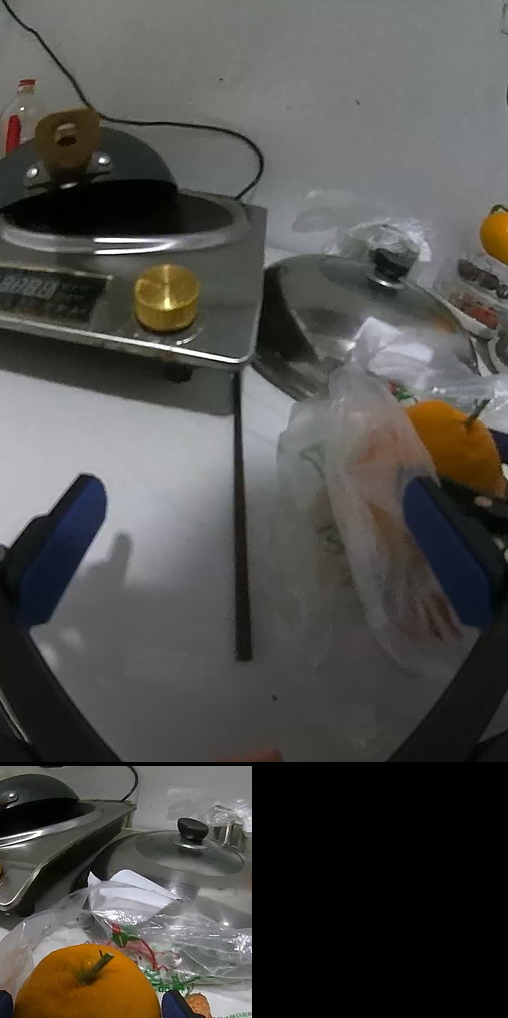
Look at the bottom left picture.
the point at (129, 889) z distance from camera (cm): 17.5
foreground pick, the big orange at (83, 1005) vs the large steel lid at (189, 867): big orange
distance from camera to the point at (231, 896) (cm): 22.8
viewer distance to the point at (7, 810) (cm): 34.8
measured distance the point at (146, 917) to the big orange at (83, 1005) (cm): 9.1
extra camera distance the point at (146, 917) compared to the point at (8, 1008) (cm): 7.8
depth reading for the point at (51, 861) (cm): 22.8
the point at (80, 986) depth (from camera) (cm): 9.2
